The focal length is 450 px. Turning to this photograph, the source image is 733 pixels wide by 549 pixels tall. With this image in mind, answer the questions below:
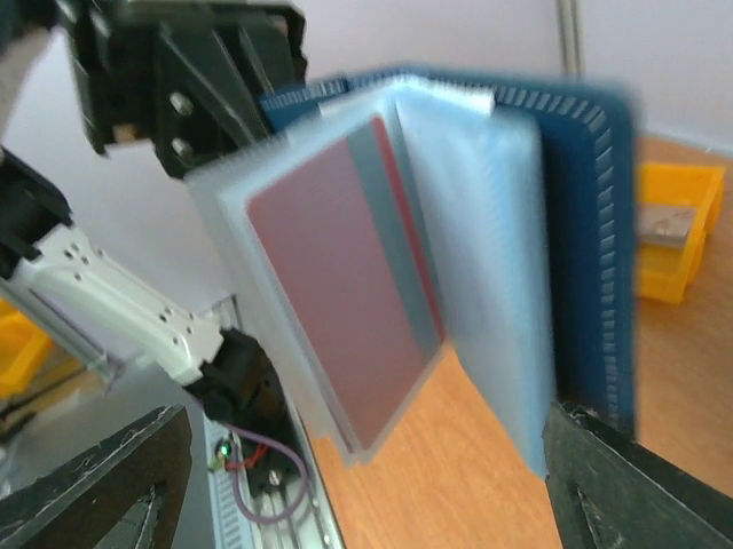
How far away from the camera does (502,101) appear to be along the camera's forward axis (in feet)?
0.316

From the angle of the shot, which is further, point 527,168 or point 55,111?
point 55,111

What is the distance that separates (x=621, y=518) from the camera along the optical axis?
0.068 m

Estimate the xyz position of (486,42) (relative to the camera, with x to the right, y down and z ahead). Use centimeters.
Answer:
(21.1, -39.2, 76.8)

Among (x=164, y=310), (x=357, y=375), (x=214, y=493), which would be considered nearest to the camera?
(x=357, y=375)

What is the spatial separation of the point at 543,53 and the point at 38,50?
800mm

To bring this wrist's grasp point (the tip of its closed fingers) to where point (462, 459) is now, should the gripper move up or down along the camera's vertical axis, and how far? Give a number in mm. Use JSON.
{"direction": "down", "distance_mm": 161}

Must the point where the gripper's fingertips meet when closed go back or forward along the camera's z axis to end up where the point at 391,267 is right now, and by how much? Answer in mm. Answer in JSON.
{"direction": "forward", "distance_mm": 37}

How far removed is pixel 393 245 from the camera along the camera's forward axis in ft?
0.430

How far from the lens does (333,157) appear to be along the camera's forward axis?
112 millimetres

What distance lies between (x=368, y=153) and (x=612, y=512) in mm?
92

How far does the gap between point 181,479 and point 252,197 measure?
0.200 ft

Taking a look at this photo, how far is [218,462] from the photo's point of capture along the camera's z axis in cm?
55.7

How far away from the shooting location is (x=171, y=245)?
74.3 cm

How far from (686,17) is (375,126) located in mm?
741

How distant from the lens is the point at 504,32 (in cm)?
77.0

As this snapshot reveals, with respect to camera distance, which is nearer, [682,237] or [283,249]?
[283,249]

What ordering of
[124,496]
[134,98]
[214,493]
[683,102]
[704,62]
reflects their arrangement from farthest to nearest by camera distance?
1. [683,102]
2. [704,62]
3. [214,493]
4. [134,98]
5. [124,496]

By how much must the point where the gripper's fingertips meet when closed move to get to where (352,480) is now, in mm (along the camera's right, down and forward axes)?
(-13, 195, 394)

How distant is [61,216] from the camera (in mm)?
424

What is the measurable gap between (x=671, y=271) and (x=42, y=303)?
88.0 cm

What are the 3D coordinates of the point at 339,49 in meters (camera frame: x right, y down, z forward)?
(-0.036, -0.339, 0.685)

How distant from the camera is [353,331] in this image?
0.127m

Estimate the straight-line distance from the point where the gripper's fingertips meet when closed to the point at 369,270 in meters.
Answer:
0.046

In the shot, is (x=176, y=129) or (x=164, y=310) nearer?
(x=176, y=129)

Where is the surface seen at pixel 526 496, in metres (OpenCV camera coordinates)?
(0.151, 0.210, 0.415)
